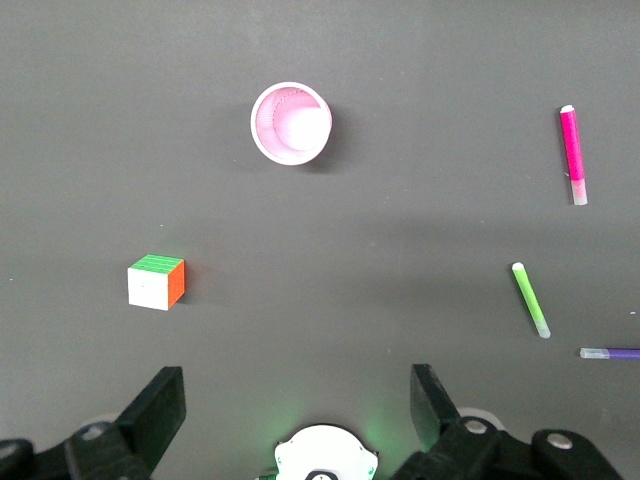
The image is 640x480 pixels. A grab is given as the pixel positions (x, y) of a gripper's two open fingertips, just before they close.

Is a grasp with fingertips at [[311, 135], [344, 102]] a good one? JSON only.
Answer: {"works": false, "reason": "slips"}

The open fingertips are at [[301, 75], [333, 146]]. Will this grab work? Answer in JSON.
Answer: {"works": true}

